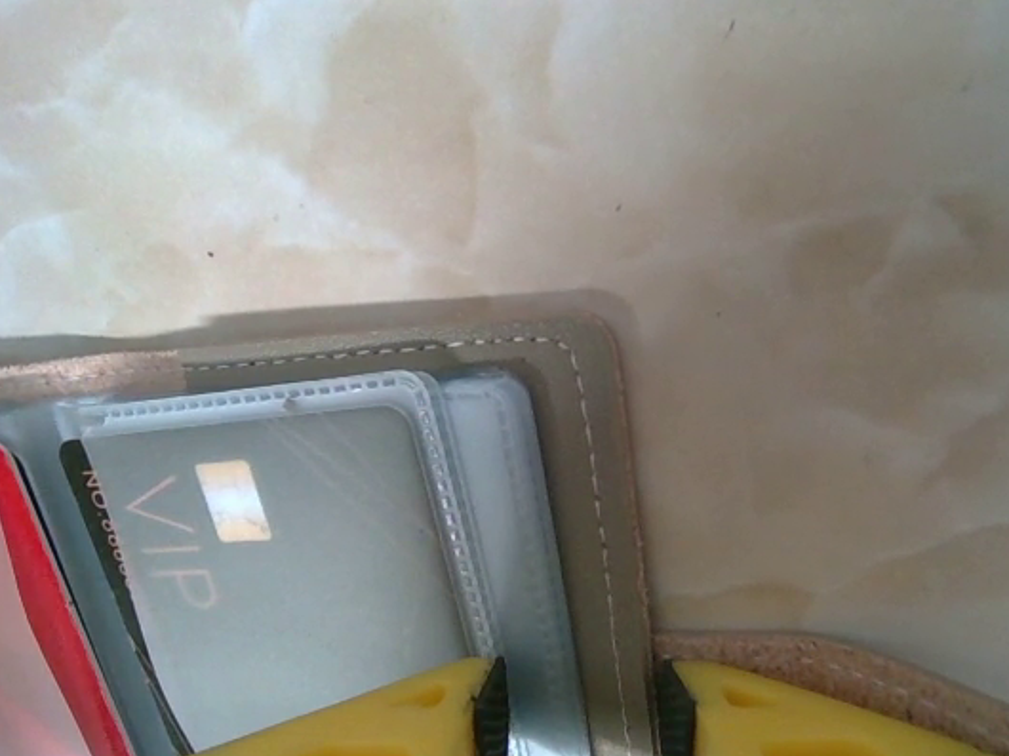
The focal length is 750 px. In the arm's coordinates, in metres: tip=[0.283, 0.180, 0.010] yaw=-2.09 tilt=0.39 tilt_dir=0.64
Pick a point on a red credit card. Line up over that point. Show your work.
Red credit card: pixel (52, 747)
Spot straight below the gripper: (588, 694)
Gap right in the picture ≈ -0.095 m
Gap up in the picture ≈ -0.030 m
Picture right, in the arm's axes = (cos(yaw), sin(yaw)) = (cos(-2.09), sin(-2.09)) = (-0.496, -0.868)
Picture up, in the arm's axes = (-sin(yaw), cos(yaw)) = (0.868, -0.496)
Move = gap right · picture right + gap up · picture up = -0.095 · (-0.496, -0.868) + (-0.030) · (0.868, -0.496) = (0.021, 0.097) m
Target = tip + move = (0.283, 0.180) + (0.021, 0.097) = (0.304, 0.277) m
Distance to move = √(0.021² + 0.097²) = 0.099 m
Lined up to begin with (within 0.02 m)? 0.099 ≥ 0.02, so no
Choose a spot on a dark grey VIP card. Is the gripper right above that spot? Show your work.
Dark grey VIP card: pixel (275, 566)
Spot straight below the gripper: (588, 694)
Gap right in the picture ≈ -0.042 m
Gap up in the picture ≈ 0.013 m
Picture right, in the arm's axes = (cos(yaw), sin(yaw)) = (cos(-2.09), sin(-2.09)) = (-0.496, -0.868)
Picture up, in the arm's axes = (-sin(yaw), cos(yaw)) = (0.868, -0.496)
Move = gap right · picture right + gap up · picture up = -0.042 · (-0.496, -0.868) + 0.013 · (0.868, -0.496) = (0.032, 0.030) m
Target = tip + move = (0.283, 0.180) + (0.032, 0.030) = (0.315, 0.210) m
Distance to move = √(0.032² + 0.030²) = 0.044 m
Lined up (within 0.02 m)? 0.044 ≥ 0.02, so no
